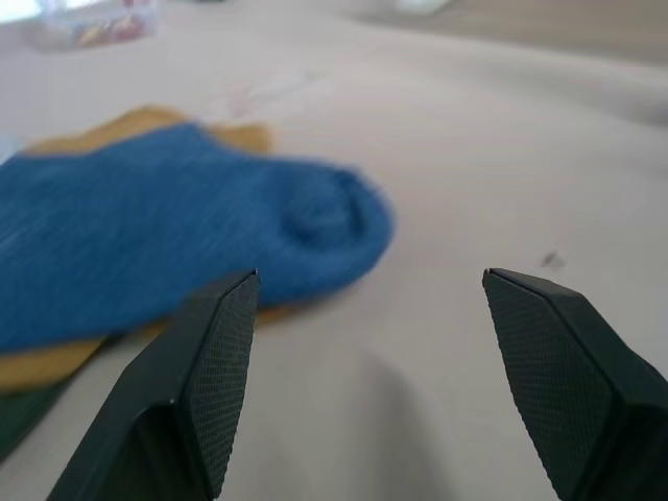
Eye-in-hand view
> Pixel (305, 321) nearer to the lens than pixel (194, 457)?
No
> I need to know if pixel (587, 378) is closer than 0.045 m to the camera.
No
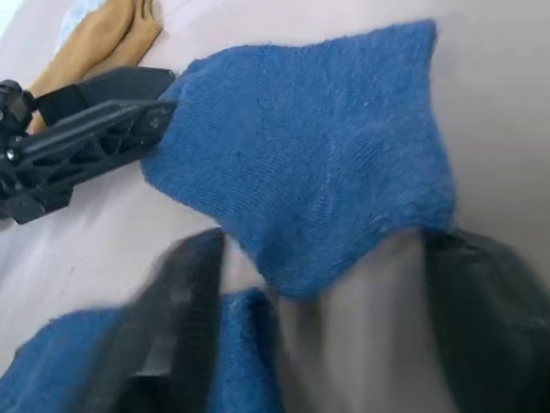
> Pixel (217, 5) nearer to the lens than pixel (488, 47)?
No
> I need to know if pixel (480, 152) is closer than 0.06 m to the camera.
No
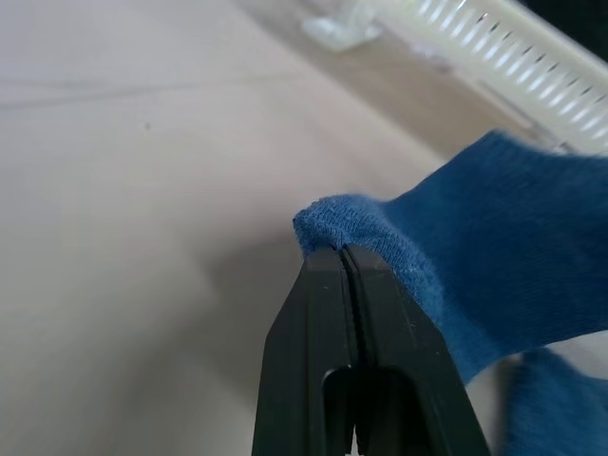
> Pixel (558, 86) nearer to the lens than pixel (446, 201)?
No
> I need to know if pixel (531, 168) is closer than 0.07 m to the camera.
No
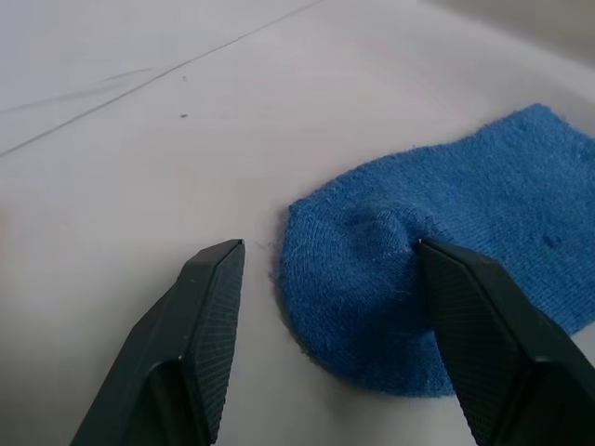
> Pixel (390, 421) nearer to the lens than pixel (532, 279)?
Yes
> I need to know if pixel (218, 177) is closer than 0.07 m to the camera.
No
